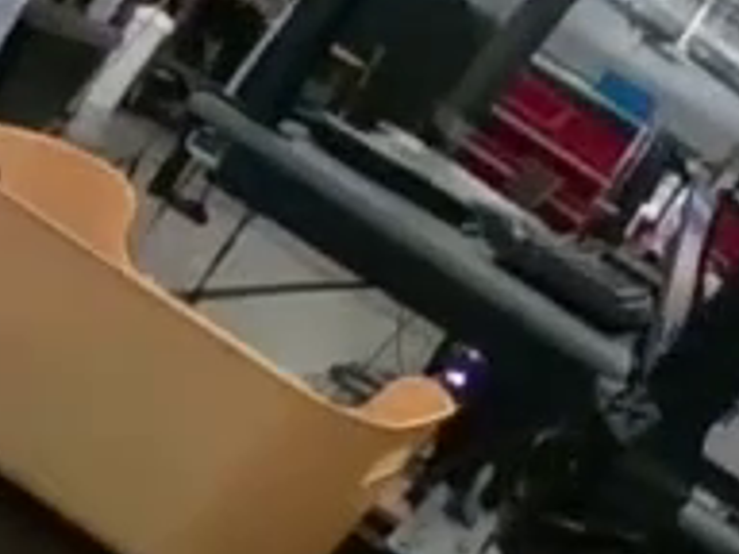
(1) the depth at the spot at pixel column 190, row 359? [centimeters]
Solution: The camera is 58.3 centimeters from the spot at pixel column 190, row 359.
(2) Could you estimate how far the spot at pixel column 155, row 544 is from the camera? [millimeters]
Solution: I'd say 598 millimeters.
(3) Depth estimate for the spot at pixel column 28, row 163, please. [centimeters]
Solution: Its depth is about 74.2 centimeters.
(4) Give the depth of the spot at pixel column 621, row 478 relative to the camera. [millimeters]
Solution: I'd say 720 millimeters.
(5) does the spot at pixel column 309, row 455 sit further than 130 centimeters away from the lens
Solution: no
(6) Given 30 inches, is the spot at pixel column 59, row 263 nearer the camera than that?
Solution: yes
